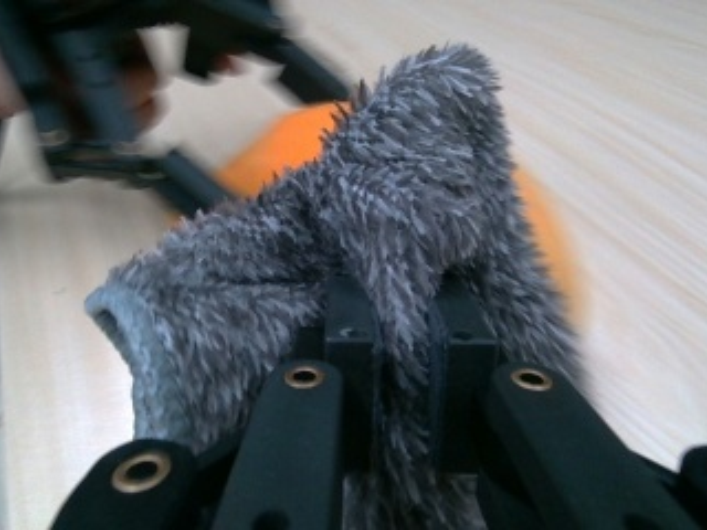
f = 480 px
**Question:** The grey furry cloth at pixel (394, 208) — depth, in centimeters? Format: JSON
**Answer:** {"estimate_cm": 8.5}

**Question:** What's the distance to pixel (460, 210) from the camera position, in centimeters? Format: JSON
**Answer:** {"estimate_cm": 8.8}

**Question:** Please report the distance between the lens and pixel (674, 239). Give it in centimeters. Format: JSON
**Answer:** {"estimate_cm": 23.9}

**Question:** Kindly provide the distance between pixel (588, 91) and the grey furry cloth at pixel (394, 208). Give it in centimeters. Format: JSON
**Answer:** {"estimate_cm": 31.1}

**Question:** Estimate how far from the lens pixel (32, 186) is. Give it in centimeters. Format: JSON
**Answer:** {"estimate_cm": 30.0}

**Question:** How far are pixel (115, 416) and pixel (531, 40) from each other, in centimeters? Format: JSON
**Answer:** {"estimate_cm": 39.2}

